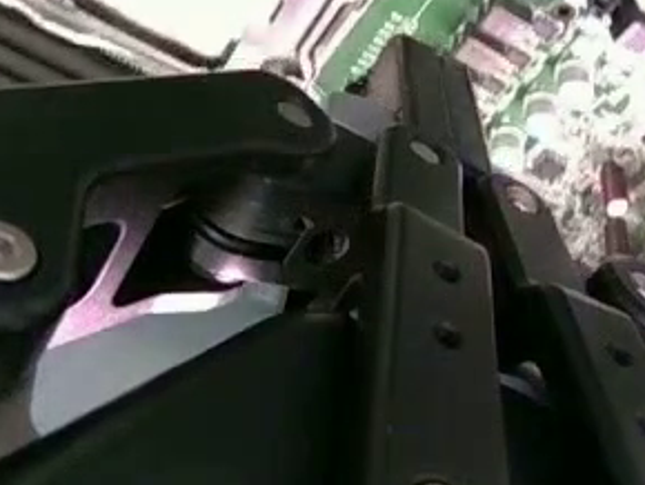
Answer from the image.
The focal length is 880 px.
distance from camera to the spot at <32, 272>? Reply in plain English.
Relative to the camera, the spot at <32, 272> sits at a depth of 7.6 centimetres.
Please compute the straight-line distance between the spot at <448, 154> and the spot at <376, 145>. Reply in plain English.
The segment joining the spot at <448, 154> and the spot at <376, 145> has a length of 1.1 centimetres.
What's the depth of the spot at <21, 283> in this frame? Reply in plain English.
The camera sees the spot at <21, 283> at a depth of 7.5 centimetres.
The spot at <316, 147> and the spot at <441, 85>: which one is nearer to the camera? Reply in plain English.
Comparing how far the spot at <316, 147> and the spot at <441, 85> are from the camera, the nearer is the spot at <316, 147>.
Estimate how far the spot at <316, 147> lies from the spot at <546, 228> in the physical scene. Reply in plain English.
The spot at <316, 147> lies at a distance from the spot at <546, 228> of about 3.7 centimetres.
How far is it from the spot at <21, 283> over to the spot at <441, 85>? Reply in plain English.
The spot at <21, 283> and the spot at <441, 85> sit about 9.2 centimetres from each other.
